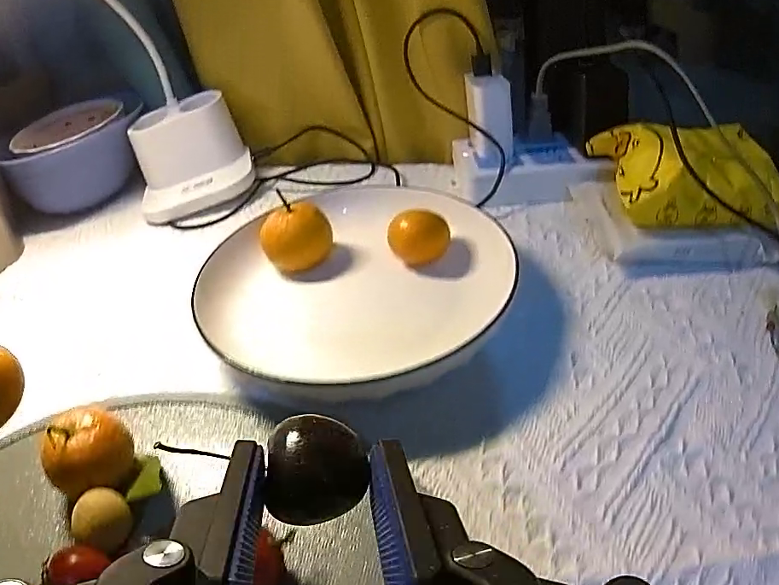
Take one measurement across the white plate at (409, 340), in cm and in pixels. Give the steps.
Physical size ≈ 17.4 cm
Edges: (192, 310), (517, 263)
Size in the image = √((517 − 192)² + (310 − 263)²) = 328 px
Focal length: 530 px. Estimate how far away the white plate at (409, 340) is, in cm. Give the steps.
Distance from the camera = focal length × physical size / size in the image = 530 × 17.4 / 328 = 28.1 cm
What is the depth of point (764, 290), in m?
0.23
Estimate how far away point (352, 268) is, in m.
0.32
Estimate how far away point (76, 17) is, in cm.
45.0
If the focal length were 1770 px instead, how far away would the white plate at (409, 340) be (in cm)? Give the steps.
Distance from the camera = focal length × physical size / size in the image = 1770 × 17.4 / 328 = 93.9 cm
